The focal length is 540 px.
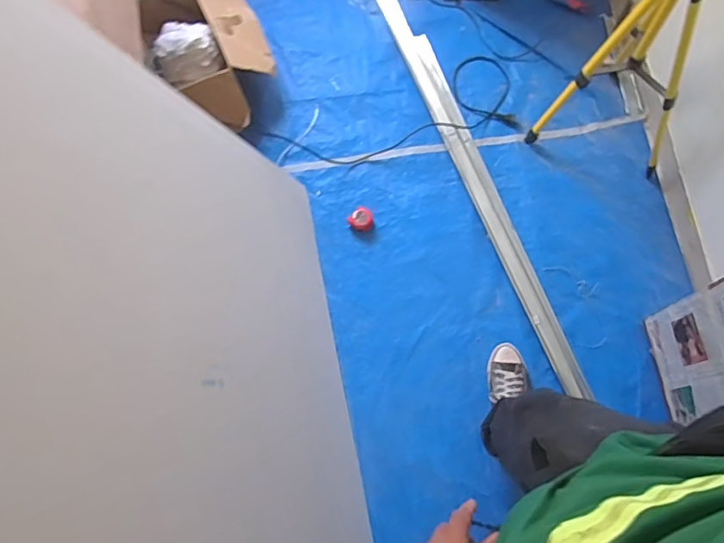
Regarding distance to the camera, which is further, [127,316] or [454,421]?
[454,421]

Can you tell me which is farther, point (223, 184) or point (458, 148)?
point (458, 148)

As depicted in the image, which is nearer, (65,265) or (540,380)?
(65,265)

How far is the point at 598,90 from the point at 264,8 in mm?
1095

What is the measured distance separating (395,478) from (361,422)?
160 millimetres

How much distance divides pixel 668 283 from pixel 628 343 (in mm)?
210

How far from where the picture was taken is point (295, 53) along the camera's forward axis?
1715 mm

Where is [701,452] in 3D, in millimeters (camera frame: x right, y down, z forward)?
(283, 150, 429)

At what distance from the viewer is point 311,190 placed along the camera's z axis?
61.99 inches

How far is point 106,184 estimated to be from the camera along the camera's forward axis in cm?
93.5

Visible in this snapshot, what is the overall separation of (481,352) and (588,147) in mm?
708

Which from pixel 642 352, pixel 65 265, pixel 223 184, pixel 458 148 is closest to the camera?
pixel 65 265

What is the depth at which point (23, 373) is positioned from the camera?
29.75 inches

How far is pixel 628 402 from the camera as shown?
1352 millimetres

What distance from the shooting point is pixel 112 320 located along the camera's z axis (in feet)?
2.930

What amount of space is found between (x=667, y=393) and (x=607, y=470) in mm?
1063

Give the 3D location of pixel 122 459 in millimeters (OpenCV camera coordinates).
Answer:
(-351, 278, 841)

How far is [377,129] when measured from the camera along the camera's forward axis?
162.0cm

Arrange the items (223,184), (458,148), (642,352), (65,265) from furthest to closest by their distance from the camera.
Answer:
1. (458,148)
2. (642,352)
3. (223,184)
4. (65,265)

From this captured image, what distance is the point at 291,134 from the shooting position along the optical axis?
161.5 cm

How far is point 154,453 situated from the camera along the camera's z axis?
0.881 metres

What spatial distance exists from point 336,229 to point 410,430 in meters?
0.580

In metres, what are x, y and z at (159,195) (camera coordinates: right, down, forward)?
(-0.371, -0.142, 1.039)
